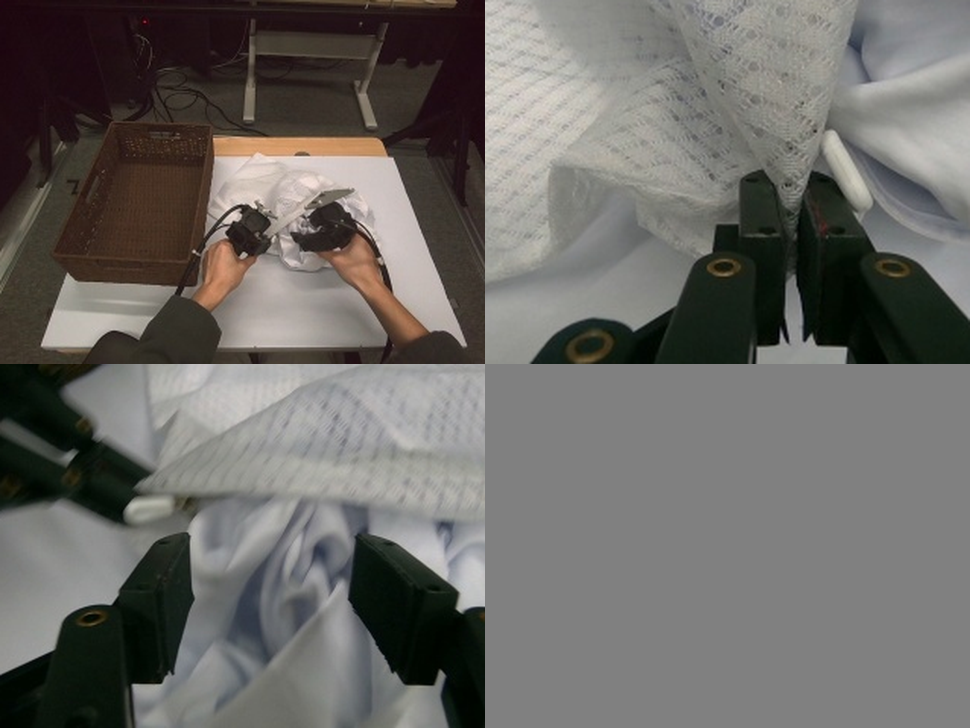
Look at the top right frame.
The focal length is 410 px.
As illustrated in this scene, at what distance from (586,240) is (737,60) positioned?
0.096m

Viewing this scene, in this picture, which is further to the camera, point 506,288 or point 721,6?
point 506,288

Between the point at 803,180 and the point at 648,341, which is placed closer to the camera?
the point at 648,341

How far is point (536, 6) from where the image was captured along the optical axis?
0.169 metres

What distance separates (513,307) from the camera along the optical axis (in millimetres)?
142

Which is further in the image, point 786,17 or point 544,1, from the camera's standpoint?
point 544,1

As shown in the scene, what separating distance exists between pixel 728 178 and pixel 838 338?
5.1 centimetres

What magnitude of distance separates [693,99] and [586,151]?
35 millimetres

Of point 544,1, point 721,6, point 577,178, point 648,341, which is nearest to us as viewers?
point 648,341

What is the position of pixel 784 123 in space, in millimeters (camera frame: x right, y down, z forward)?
(12, -12, 87)

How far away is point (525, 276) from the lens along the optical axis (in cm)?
14.5

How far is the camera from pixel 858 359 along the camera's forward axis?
69mm

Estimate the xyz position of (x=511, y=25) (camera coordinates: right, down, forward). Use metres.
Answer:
(-0.088, -0.064, 0.169)

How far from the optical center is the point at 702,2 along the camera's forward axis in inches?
3.38

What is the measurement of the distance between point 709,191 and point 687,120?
0.021 m

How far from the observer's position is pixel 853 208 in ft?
0.292

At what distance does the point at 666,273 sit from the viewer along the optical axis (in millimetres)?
147

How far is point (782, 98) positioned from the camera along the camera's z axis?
0.086 metres

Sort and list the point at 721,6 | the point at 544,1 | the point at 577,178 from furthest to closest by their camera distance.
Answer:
the point at 544,1, the point at 577,178, the point at 721,6

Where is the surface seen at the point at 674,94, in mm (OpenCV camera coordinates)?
(-15, -24, 113)

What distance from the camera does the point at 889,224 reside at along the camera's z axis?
0.156 meters

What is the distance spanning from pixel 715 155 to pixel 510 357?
99 mm

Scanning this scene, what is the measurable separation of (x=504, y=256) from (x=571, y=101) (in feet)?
0.199
